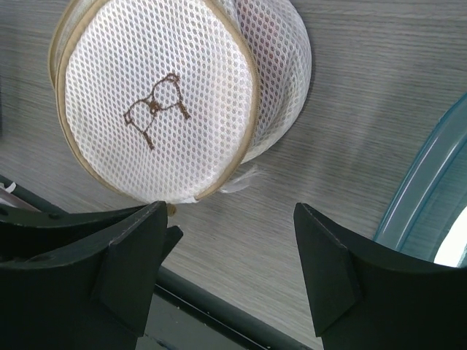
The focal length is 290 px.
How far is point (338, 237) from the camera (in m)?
0.094
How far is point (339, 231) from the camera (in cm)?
10.0
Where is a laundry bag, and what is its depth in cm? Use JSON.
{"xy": [176, 90], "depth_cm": 19.1}
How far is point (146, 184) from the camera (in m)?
0.214
